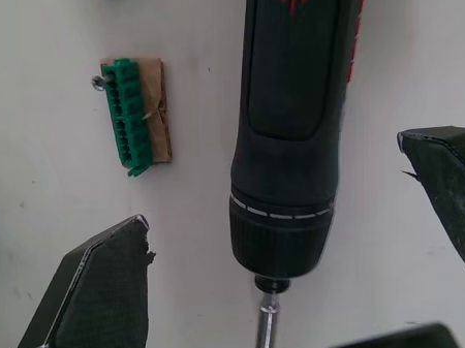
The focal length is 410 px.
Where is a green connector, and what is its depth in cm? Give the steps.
Pixel: (122, 86)
Opposite edges: (118, 60), (139, 174)
Size in pixels = √((139 − 118)² + (174 − 60)²) = 116 px
Physical size ≈ 4.8 cm
Distance from the camera = focal length × physical size / size in pixels = 410 × 4.8 / 116 = 17.0 cm
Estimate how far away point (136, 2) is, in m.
0.160
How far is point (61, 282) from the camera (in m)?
0.076
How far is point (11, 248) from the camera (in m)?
0.231
